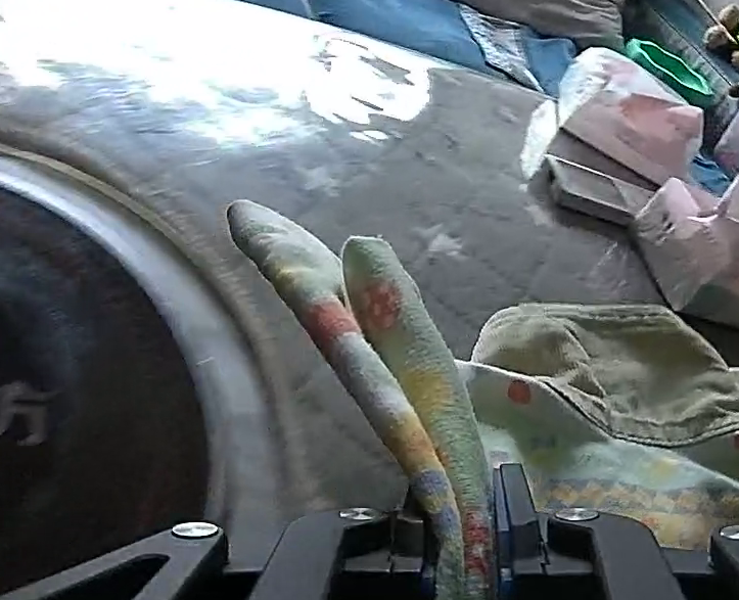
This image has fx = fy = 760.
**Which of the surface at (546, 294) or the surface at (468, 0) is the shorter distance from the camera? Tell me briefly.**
The surface at (546, 294), I think.

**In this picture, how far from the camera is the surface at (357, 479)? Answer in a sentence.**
Its depth is about 26.8 cm.

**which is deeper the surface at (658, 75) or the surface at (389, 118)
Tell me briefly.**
The surface at (658, 75), I'd say.

